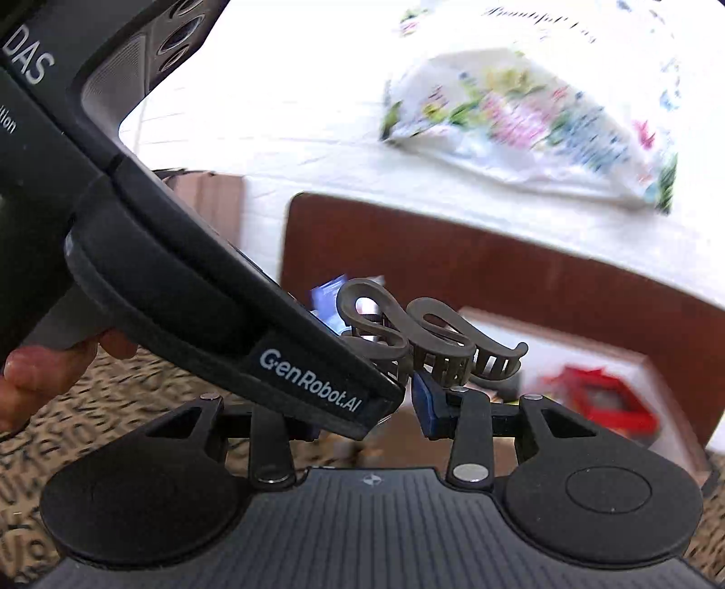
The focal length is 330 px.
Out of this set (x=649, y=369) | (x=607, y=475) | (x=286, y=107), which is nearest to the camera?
(x=607, y=475)

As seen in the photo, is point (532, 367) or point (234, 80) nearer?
point (532, 367)

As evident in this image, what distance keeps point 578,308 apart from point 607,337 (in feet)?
0.211

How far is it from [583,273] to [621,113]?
230 mm

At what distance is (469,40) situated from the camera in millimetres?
363

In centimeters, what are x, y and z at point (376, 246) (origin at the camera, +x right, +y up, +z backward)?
(0.6, 7.3, -52.4)

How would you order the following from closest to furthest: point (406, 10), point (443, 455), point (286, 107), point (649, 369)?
point (443, 455), point (649, 369), point (406, 10), point (286, 107)

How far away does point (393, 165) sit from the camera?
51.0cm

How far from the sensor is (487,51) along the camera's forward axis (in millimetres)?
349

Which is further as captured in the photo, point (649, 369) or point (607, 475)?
point (649, 369)

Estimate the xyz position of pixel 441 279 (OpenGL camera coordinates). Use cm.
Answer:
(10.1, 2.0, -48.8)

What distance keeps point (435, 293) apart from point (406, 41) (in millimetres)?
409

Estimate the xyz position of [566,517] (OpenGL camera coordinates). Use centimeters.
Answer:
(3.2, -3.7, -3.9)

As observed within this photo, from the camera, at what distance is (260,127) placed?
594 millimetres

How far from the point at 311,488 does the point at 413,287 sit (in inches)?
18.17

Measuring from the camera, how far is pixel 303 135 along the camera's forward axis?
561 millimetres

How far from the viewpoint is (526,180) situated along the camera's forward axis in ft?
1.360

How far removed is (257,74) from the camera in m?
0.577

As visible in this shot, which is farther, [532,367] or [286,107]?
[286,107]

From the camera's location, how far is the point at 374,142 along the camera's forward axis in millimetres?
514

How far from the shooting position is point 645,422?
25.1cm

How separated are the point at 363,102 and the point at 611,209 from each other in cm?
43.1

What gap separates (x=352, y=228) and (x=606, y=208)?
399 millimetres
